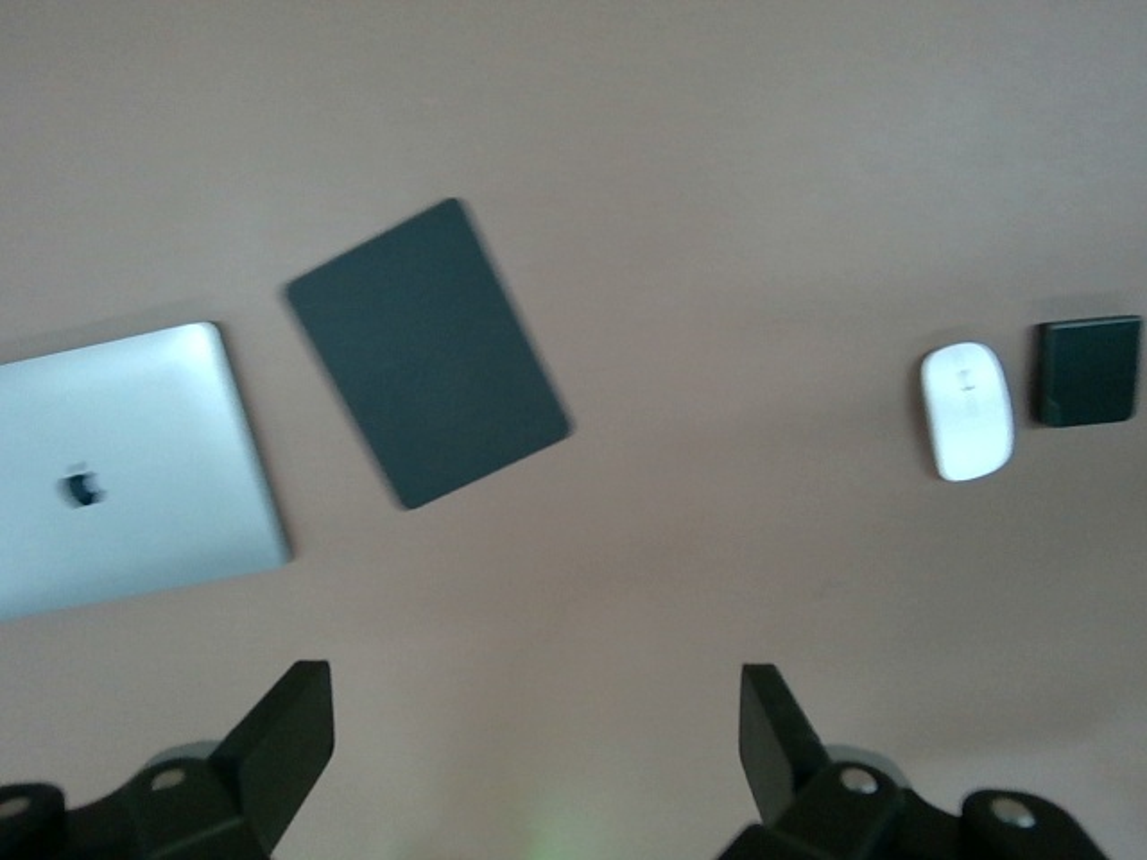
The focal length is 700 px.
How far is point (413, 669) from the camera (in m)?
0.619
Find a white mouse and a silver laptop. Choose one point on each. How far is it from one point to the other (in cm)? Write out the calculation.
White mouse: at (961, 375), depth ≈ 53.6 cm
Silver laptop: at (133, 484), depth ≈ 57.3 cm
Offset in the image plane ≈ 67.3 cm
Depth offset = 57.3 - 53.6 = 3.7 cm
Distance = sqrt(offset in the image plane^2 + depth offset^2) = sqrt(67.3^2 + 3.7^2) = 67.4 cm
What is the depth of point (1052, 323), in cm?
54.3
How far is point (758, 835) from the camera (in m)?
0.086
